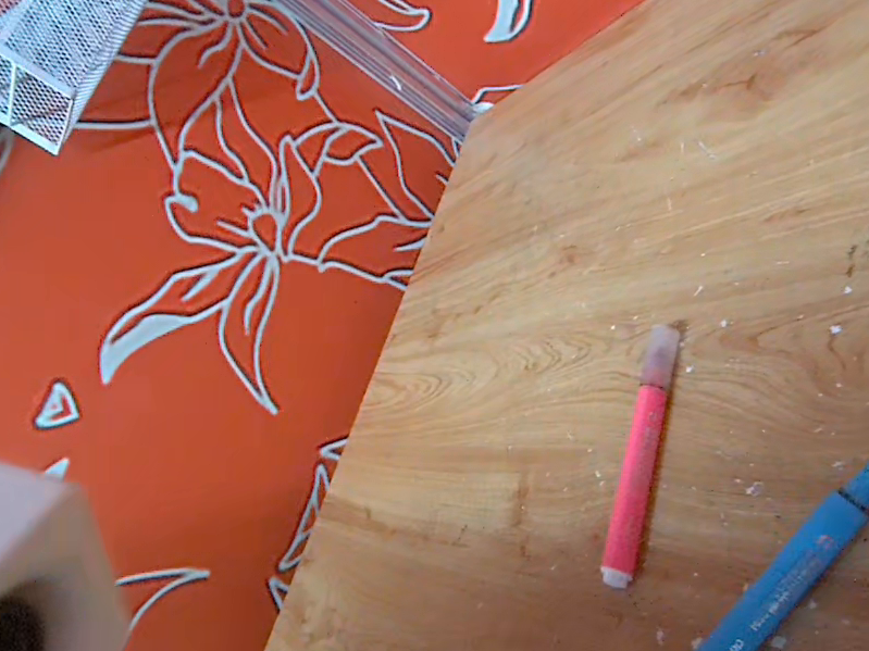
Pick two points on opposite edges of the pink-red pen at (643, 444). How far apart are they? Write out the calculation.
Physical size: about 13.6 cm
Endpoints: (616, 587), (666, 325)
Size in the image = sqrt((666 - 616)^2 + (587 - 325)^2) = 267 px
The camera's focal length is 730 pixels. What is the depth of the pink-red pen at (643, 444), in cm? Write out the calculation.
Depth = focal length * physical size / size in the image = 730 * 13.6 / 267 = 37.2 cm
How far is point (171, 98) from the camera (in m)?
0.746
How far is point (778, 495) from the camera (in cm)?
31.2
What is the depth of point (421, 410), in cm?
63.8
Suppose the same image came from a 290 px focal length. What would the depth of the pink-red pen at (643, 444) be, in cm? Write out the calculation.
Depth = focal length * physical size / size in the image = 290 * 13.6 / 267 = 14.8 cm
